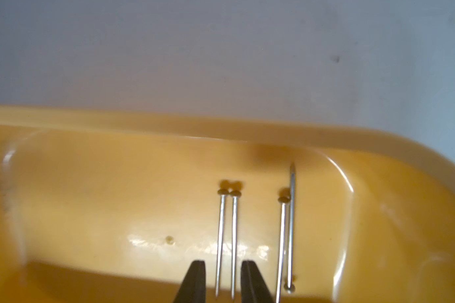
How far must the jaws travel forward to reach the level of the box @ (122, 207) in cm? 4.7
sideways move needed to align with the box @ (122, 207) in cm? 6.4 left
